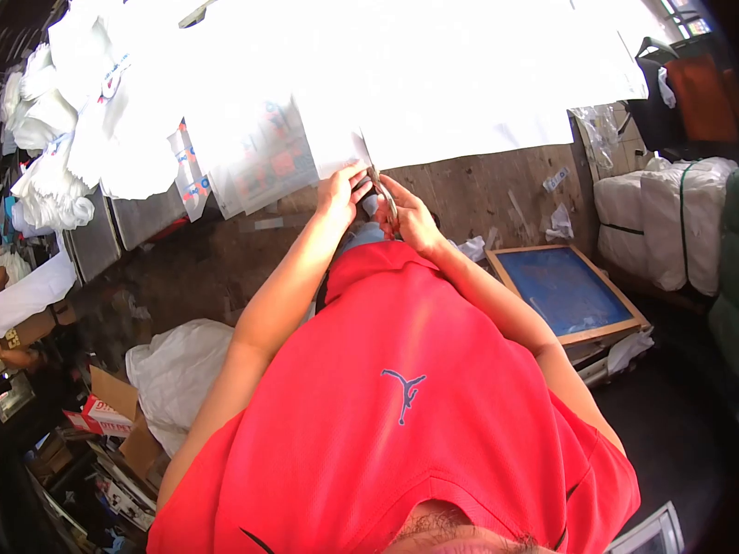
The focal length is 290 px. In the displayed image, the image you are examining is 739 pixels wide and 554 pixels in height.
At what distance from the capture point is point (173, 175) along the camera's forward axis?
0.54 metres

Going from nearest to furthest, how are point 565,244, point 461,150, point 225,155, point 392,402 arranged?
1. point 392,402
2. point 461,150
3. point 225,155
4. point 565,244

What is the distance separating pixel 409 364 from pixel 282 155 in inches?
20.86

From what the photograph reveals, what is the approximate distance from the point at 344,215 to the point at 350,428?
1.107 ft

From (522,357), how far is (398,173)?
1170 mm

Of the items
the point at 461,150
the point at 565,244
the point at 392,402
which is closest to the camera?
the point at 392,402

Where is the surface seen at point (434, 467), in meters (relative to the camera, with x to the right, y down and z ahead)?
(0.047, 0.129, 0.160)

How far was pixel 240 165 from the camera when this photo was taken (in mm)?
586

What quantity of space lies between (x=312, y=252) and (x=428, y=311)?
0.20 m

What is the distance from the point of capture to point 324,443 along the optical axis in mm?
177

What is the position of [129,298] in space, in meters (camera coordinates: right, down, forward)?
(-1.956, 0.189, 1.723)

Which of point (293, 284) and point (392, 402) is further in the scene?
point (293, 284)

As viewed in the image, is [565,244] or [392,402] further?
[565,244]

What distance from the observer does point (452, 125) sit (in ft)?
1.63

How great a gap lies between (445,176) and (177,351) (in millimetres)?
1458

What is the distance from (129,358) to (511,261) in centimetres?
185.3

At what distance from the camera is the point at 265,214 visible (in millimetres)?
1395

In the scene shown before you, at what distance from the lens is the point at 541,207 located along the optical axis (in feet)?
4.09

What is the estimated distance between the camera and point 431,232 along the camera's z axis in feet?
1.36

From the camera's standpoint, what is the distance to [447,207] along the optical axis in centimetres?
130.7

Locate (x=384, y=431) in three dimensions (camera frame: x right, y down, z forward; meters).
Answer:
(0.013, 0.112, 0.186)

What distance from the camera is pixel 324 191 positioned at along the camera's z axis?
1.445 feet

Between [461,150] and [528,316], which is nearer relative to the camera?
[528,316]
